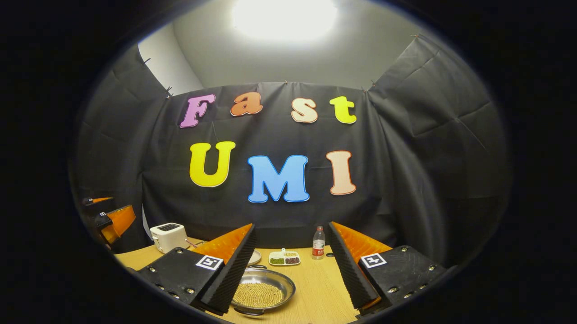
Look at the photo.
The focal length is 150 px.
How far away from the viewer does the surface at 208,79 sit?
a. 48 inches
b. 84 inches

b. 84 inches

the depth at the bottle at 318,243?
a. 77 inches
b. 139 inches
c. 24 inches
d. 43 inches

c. 24 inches

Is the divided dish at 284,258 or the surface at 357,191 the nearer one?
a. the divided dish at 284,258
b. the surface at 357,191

a. the divided dish at 284,258

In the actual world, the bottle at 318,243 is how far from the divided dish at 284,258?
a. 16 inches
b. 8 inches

b. 8 inches

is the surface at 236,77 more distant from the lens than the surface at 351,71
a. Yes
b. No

a. Yes

